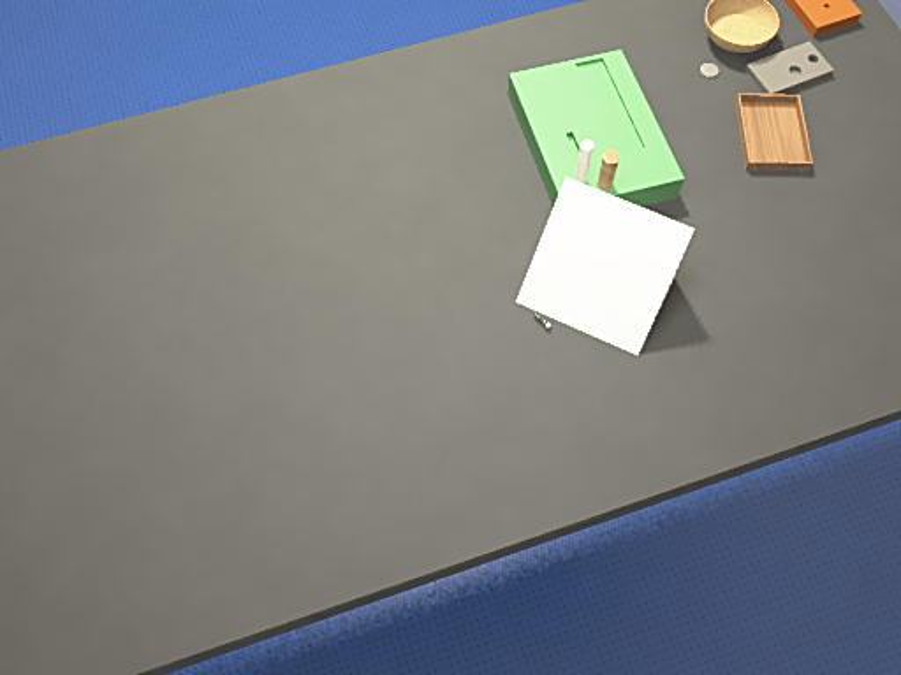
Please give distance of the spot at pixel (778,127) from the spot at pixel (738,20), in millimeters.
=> 162 millimeters
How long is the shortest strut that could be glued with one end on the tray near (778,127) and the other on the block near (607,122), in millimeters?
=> 86 millimeters
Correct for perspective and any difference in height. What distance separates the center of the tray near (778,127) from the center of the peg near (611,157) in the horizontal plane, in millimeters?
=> 219 millimeters
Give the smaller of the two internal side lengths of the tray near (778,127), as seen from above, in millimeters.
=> 65 millimeters
